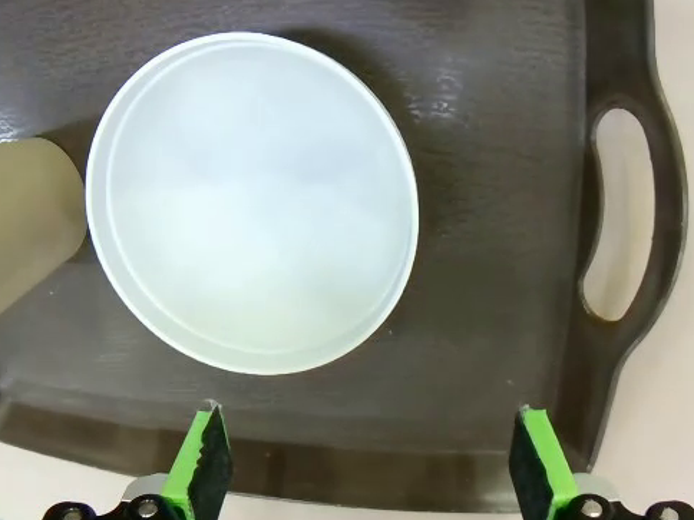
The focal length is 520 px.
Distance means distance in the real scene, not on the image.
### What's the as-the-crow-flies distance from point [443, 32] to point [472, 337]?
13.0 cm.

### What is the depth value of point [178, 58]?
15.0 cm.

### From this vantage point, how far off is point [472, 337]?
22.6 cm.

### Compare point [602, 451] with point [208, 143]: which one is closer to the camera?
Point [208, 143].

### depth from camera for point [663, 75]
17.3 cm.

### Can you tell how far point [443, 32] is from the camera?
18.2 cm.

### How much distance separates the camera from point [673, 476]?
24.1 cm.

